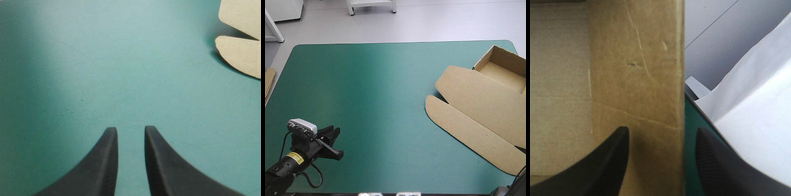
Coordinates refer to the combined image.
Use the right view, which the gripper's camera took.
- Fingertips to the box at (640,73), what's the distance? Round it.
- About 4 cm from the box at (640,73).
